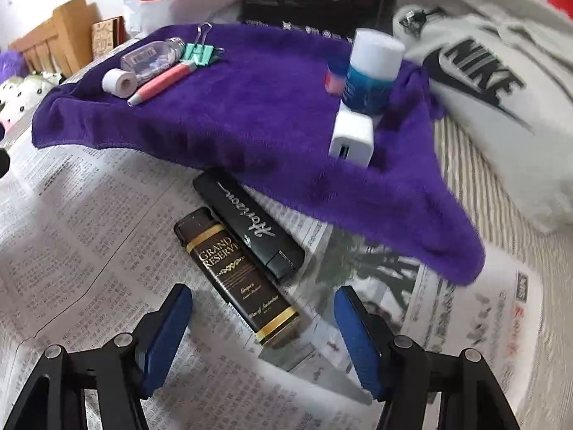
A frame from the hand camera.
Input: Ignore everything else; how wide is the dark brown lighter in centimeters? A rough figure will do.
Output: 2 centimeters.
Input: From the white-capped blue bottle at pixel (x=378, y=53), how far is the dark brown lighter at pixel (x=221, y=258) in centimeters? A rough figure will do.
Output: 16 centimeters.
